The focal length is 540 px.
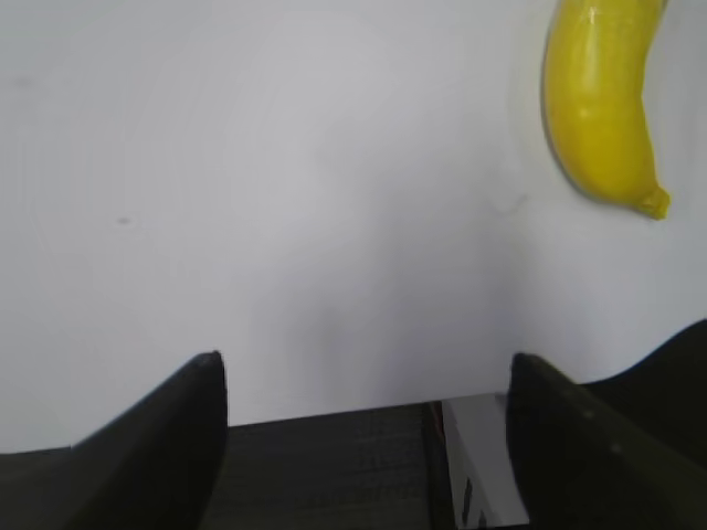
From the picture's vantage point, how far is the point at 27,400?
24.8 cm

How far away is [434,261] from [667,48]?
0.126m

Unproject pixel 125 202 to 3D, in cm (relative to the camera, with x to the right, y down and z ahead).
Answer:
(-9.8, -1.9, 23.6)

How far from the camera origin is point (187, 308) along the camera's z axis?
24.0 cm

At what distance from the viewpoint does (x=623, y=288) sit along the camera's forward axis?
9.09 inches

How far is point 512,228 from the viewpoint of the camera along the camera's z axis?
0.755 feet

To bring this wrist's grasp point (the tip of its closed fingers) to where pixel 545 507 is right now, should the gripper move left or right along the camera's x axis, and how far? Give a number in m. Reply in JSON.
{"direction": "right", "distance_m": 0.032}

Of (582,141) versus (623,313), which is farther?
(623,313)

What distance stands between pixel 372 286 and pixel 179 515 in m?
0.150

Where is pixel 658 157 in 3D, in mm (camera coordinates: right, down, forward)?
(125, -37, 224)

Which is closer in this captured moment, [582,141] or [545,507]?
[545,507]

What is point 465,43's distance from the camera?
222 millimetres

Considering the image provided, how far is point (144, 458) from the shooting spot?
78 millimetres

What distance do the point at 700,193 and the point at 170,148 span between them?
22.2 cm

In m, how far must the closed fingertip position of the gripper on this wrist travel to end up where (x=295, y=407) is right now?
0.131

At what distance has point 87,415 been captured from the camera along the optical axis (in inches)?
9.74

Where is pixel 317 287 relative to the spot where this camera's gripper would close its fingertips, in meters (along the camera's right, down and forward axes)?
(-0.018, -0.018, 0.117)

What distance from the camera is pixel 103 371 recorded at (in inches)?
9.63

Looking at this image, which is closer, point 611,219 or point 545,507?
point 545,507

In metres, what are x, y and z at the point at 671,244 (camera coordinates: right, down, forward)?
(0.132, -0.001, 0.228)

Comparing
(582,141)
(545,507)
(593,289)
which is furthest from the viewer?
(593,289)

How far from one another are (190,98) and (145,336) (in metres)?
0.105

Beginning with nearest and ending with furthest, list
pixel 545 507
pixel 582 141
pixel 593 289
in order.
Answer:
1. pixel 545 507
2. pixel 582 141
3. pixel 593 289

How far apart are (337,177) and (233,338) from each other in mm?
85

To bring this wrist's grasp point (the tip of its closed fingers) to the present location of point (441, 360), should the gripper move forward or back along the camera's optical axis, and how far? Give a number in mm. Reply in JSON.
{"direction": "forward", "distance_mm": 117}

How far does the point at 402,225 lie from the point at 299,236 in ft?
0.146

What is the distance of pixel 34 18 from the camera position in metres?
0.228
